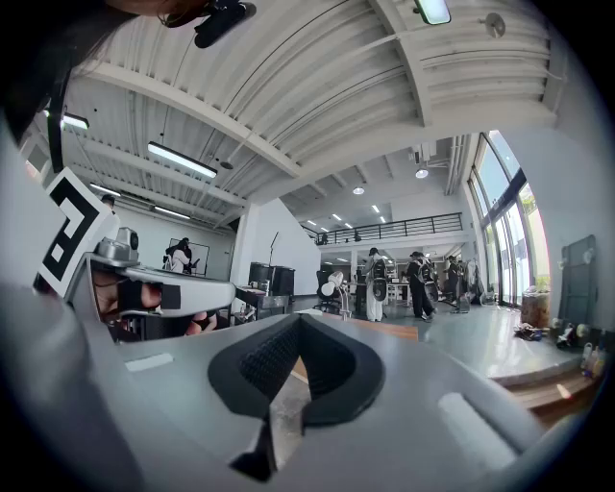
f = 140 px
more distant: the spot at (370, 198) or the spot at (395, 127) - the spot at (370, 198)
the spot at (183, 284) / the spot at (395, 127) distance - 2.2 meters
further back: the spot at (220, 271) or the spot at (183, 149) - the spot at (220, 271)
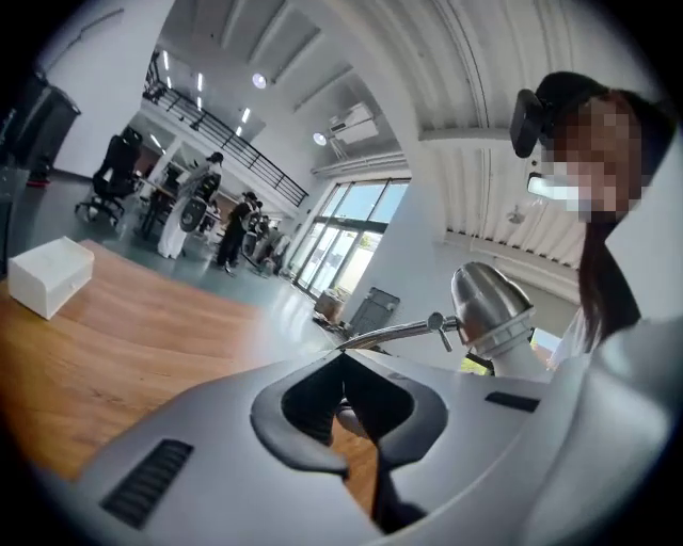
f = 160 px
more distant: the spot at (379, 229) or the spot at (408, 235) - the spot at (379, 229)
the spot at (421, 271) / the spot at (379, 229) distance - 1.8 meters
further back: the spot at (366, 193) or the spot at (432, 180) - the spot at (366, 193)
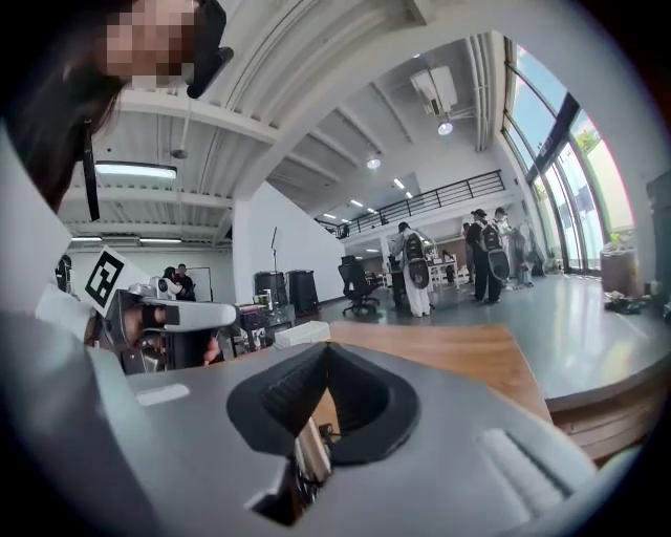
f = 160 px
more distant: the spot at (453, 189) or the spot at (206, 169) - the spot at (453, 189)
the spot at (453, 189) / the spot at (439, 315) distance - 5.3 meters
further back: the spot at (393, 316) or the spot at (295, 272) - the spot at (295, 272)
